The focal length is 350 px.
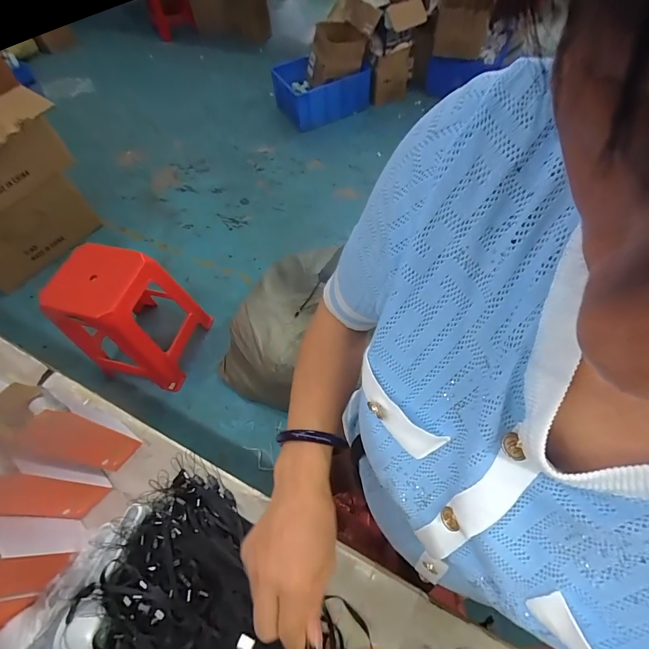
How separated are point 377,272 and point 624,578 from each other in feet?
0.765

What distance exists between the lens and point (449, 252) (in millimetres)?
208

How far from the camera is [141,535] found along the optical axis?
1.536ft

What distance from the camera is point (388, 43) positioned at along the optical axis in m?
1.518

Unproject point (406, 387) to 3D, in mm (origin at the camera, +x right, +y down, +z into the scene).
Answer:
(59, 45, 250)

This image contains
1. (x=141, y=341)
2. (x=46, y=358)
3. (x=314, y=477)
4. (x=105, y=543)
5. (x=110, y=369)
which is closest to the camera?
(x=314, y=477)

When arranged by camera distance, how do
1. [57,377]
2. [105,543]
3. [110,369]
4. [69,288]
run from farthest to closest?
[110,369] → [69,288] → [57,377] → [105,543]

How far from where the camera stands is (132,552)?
0.465 m

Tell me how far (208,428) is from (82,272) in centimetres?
66.3

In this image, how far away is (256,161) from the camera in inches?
79.66

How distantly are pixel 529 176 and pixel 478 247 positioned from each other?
0.042 metres

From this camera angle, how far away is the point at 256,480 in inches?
46.75

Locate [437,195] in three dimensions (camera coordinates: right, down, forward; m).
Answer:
(0.064, -0.073, 0.199)

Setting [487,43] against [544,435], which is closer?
[544,435]

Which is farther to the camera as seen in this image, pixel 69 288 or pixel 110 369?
pixel 110 369

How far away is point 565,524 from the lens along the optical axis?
0.675ft

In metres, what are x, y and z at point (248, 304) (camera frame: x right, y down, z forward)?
(-0.277, -0.074, 1.278)

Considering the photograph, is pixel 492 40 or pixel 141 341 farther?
pixel 492 40

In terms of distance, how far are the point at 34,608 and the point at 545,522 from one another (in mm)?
580

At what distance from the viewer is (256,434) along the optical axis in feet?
4.209

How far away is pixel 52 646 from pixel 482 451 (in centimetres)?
53.1

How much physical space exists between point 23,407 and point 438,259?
1.632 ft

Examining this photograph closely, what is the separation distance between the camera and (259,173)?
1999 millimetres
